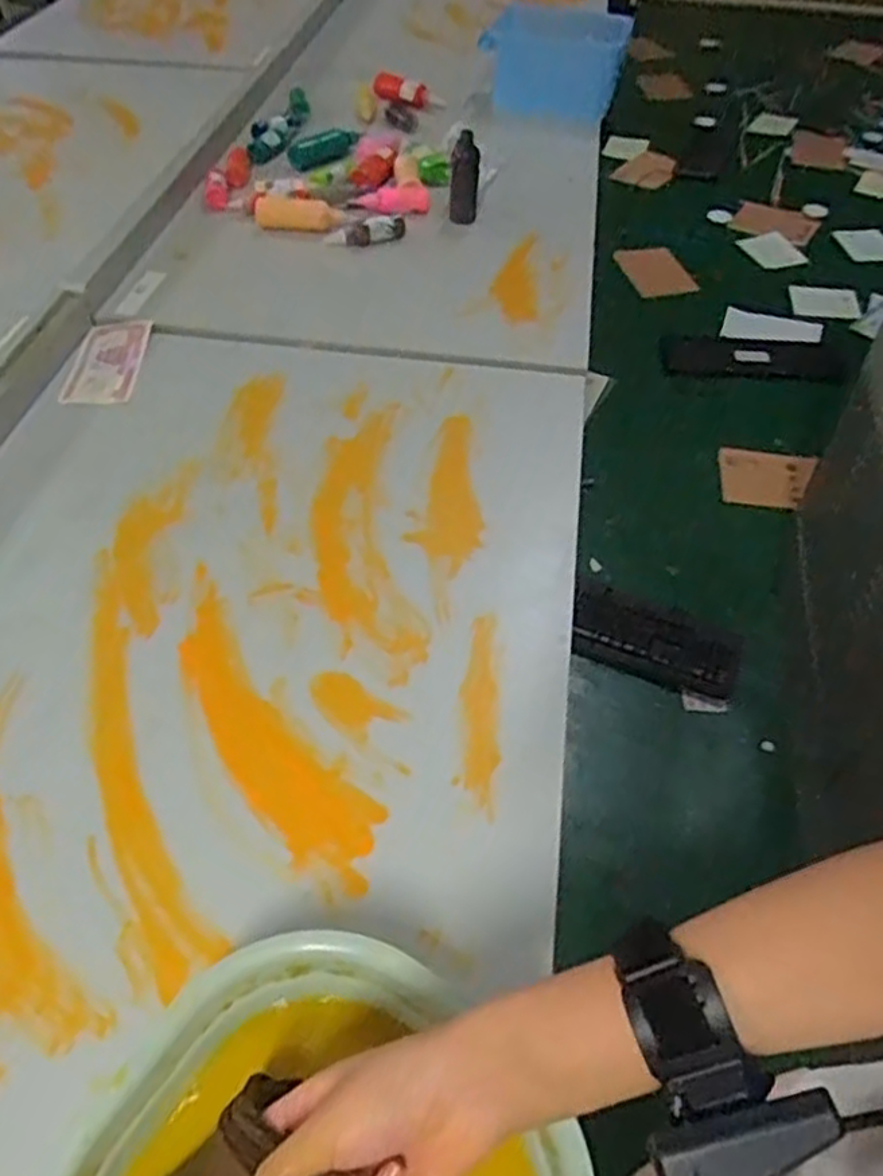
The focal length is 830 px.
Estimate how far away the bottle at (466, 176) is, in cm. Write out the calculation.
Endpoints: (466, 128), (463, 225)
Actual size ≈ 13.6 cm
Size in pixels = √((466 − 463)² + (225 − 128)²) = 97 px
Distance = focal length × actual size / size in pixels = 830 × 13.6 / 97 = 116.4 cm
